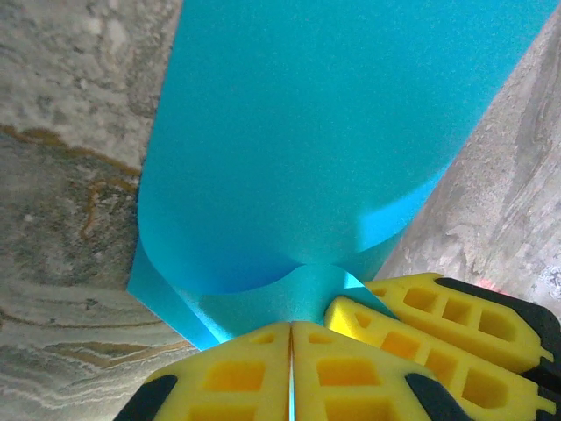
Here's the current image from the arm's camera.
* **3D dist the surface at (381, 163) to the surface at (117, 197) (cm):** 7.2
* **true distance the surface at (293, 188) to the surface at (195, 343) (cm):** 4.8
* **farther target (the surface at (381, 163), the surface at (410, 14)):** surface at (381, 163)
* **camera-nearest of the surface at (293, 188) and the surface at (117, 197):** surface at (117, 197)
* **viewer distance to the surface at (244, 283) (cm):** 9.0
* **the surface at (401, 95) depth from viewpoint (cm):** 9.1
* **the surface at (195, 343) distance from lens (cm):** 8.9
